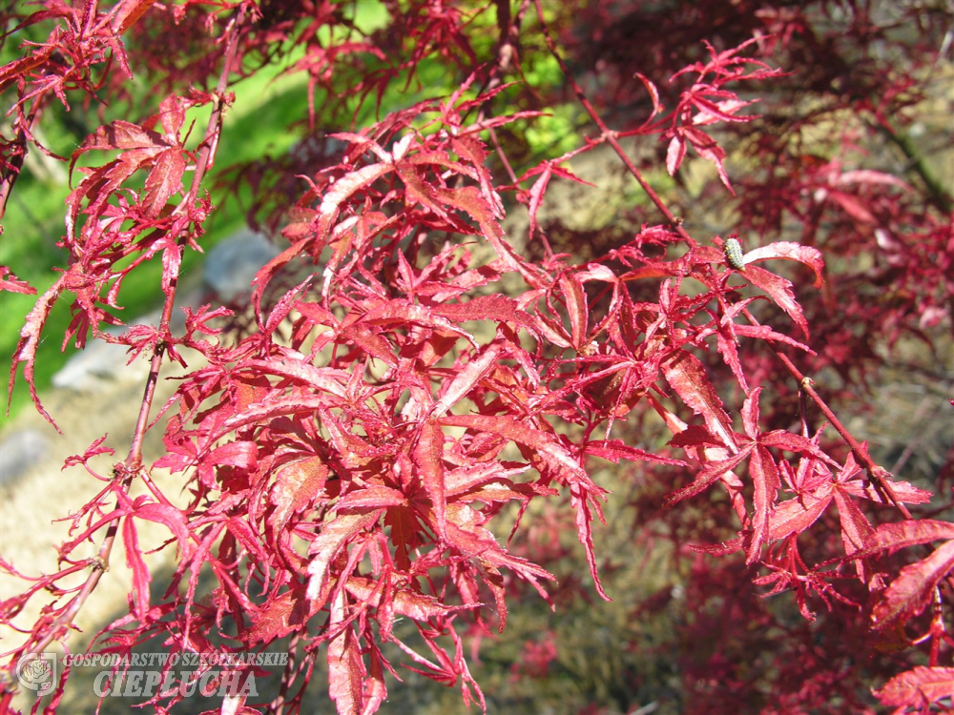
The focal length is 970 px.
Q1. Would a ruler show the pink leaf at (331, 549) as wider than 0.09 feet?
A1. Nope

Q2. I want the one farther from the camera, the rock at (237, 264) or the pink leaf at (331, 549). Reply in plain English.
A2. The rock is the farther one.

